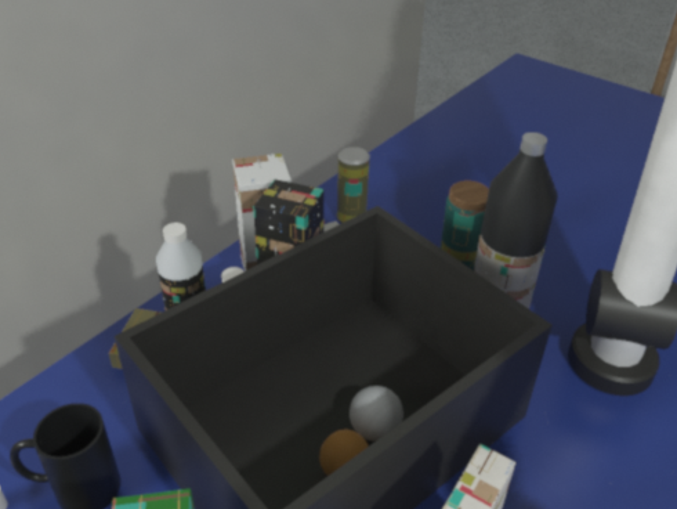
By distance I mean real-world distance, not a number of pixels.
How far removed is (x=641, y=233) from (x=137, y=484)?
67.1 centimetres

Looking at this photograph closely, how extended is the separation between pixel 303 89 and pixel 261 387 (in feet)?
2.974

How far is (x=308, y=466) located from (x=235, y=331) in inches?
7.52

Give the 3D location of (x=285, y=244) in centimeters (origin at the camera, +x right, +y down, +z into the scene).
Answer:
(-7.2, -1.4, 95.0)

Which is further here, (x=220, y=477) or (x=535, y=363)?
(x=535, y=363)

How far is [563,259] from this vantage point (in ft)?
3.827

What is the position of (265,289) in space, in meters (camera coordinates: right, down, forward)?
(-0.093, 0.045, 0.898)

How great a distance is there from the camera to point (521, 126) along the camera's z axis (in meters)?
1.508

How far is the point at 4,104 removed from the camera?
3.518 feet

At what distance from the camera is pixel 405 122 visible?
2.118 m

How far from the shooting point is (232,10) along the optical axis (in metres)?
1.362

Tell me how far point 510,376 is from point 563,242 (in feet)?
1.528

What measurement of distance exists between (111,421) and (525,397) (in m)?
0.528

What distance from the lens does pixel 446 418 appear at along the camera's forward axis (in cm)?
74.3

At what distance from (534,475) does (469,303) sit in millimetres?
219

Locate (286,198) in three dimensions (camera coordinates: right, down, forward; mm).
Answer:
(-70, -76, 941)

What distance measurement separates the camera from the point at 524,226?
892 millimetres

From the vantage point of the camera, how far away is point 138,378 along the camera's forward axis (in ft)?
2.528

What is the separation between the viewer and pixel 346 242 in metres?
0.960
